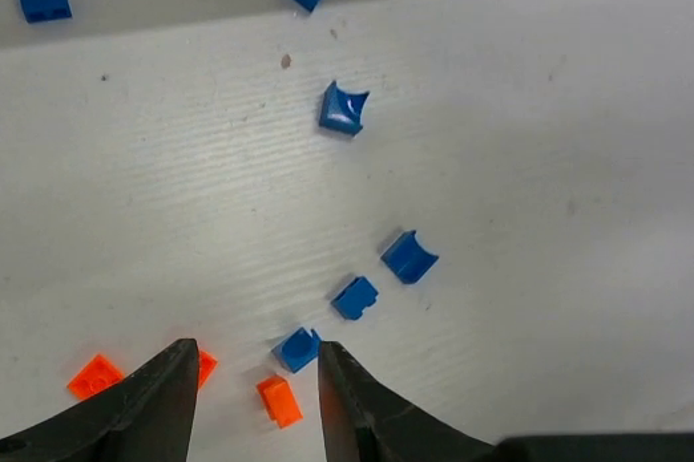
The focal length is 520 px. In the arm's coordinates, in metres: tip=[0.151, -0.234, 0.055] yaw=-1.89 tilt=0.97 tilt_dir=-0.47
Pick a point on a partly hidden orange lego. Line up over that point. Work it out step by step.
Partly hidden orange lego: pixel (212, 364)
Spot straight below the gripper: (239, 346)
Error right in the image ≈ -0.010 m
Error up in the image ≈ -0.007 m
Image right, in the arm's axes = (cos(yaw), sin(yaw)) = (cos(-1.89), sin(-1.89)) = (-0.314, -0.949)
Image up, in the arm's axes = (-sin(yaw), cos(yaw)) = (0.949, -0.314)
Move = error right × image right + error up × image up = -0.010 × (-0.314, -0.949) + (-0.007) × (0.949, -0.314) = (-0.004, 0.012) m
New position = tip + move = (0.151, -0.234) + (-0.004, 0.012) = (0.147, -0.222) m
Distance to move = √((-0.004)² + 0.012²) = 0.013 m
Lined up to begin with (within 0.02 m)? 0.013 < 0.02, so yes
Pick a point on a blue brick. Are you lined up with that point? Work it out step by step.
Blue brick: pixel (44, 1)
Spot straight below the gripper: (239, 346)
Error right in the image ≈ -0.072 m
Error up in the image ≈ 0.122 m
Image right, in the arm's axes = (cos(yaw), sin(yaw)) = (cos(-1.89), sin(-1.89)) = (-0.314, -0.949)
Image up, in the arm's axes = (-sin(yaw), cos(yaw)) = (0.949, -0.314)
Move = error right × image right + error up × image up = -0.072 × (-0.314, -0.949) + 0.122 × (0.949, -0.314) = (0.138, 0.030) m
New position = tip + move = (0.151, -0.234) + (0.138, 0.030) = (0.289, -0.204) m
Distance to move = √(0.138² + 0.030²) = 0.141 m
Lined up (within 0.02 m)? 0.141 ≥ 0.02, so no
